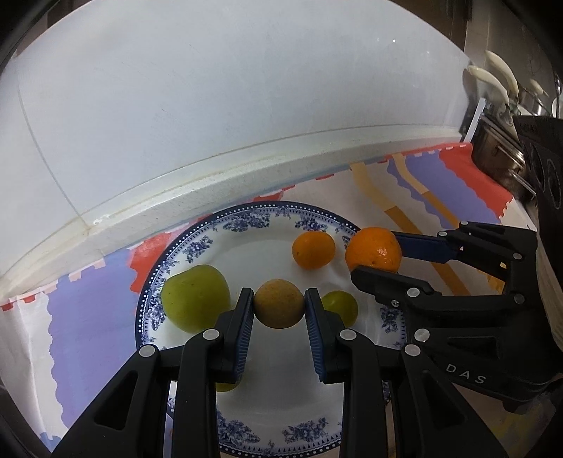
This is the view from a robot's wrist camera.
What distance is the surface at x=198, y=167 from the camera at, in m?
0.187

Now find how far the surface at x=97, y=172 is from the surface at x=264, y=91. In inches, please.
6.5

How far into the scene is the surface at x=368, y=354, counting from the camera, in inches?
2.5

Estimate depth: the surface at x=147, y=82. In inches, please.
4.2

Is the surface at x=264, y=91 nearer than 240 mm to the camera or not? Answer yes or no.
Yes

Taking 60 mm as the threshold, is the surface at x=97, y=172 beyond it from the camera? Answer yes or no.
Yes

